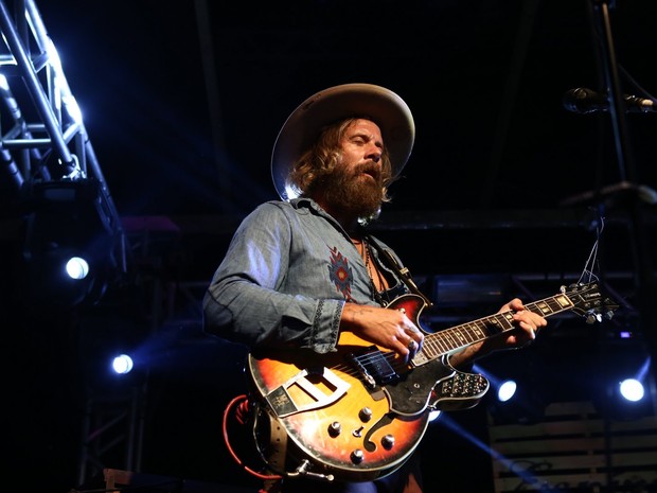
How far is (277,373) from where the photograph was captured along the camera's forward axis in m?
2.56

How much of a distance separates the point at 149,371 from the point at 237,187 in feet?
7.25

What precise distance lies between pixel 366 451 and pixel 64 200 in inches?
164

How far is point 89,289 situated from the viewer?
6.14 meters

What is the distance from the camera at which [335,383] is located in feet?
8.61

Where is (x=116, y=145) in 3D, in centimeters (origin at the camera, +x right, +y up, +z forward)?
(-229, 108, 771)

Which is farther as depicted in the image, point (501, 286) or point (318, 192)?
point (501, 286)

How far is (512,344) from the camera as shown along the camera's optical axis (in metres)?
3.36

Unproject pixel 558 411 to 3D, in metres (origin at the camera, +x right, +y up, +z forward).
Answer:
(2.78, -1.99, 8.64)

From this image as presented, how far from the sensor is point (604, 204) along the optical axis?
2066 mm

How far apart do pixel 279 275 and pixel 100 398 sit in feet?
15.4

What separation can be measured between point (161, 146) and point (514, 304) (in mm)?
5212

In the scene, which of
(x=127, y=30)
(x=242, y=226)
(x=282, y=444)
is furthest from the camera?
(x=127, y=30)

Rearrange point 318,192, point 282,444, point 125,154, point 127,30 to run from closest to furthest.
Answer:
1. point 282,444
2. point 318,192
3. point 127,30
4. point 125,154

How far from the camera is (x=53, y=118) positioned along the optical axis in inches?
219

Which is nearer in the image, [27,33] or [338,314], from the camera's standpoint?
[338,314]

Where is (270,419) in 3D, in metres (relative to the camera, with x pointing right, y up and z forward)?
(-0.19, -0.58, 2.42)

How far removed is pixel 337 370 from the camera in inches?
105

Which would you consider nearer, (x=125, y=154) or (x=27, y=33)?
(x=27, y=33)

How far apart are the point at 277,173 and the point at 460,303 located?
426 cm

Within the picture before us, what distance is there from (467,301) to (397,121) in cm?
401

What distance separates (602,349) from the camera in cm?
212

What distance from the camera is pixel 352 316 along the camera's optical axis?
2.65m
